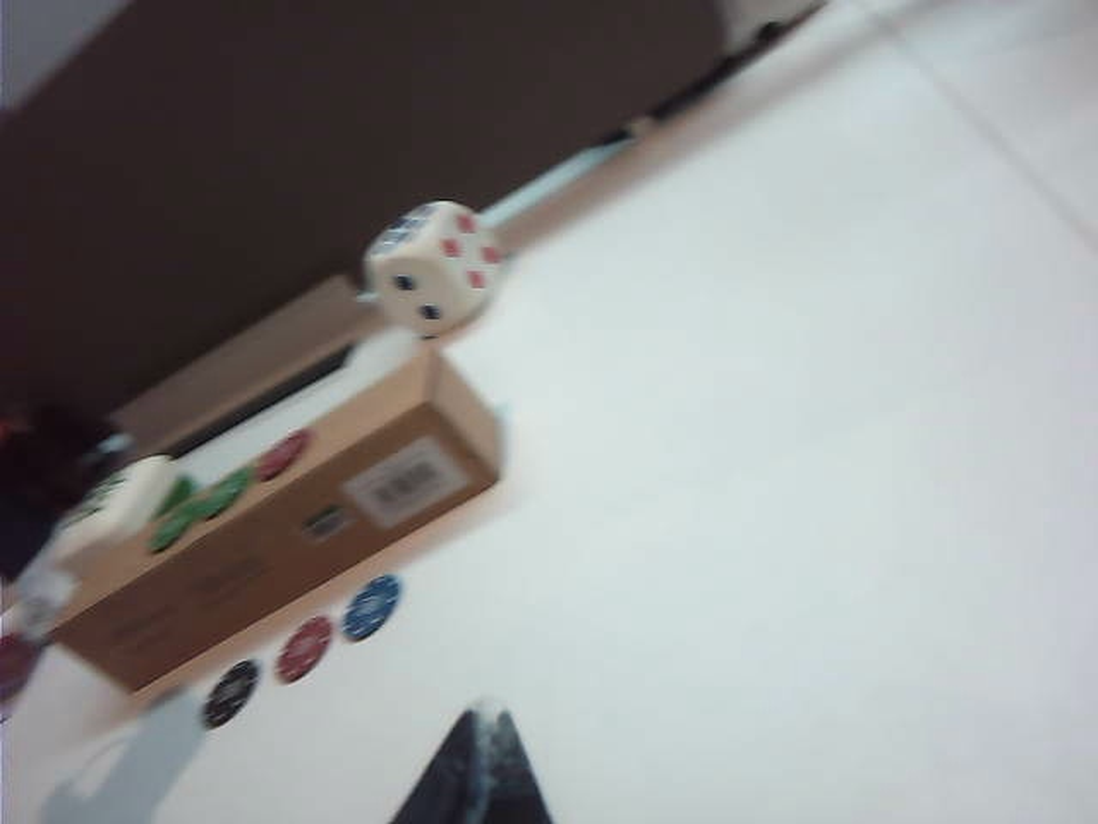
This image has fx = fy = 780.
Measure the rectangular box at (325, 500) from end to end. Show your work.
True size ~ 29.7 cm
Edges: (80, 656), (482, 402)
Size in pixels = sqrt((482 - 80)**2 + (656 - 402)**2) = 476 px
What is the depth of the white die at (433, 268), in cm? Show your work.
True size ~ 11.0 cm
Edges: (385, 312), (483, 225)
Size in pixels = sqrt((483 - 385)**2 + (312 - 225)**2) = 131 px
Distance from the camera = focal length * true size / size in pixels = 780 * 11.0 / 131 = 65.5 cm
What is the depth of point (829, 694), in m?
0.242
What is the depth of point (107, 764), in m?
0.458
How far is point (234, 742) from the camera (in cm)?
40.3
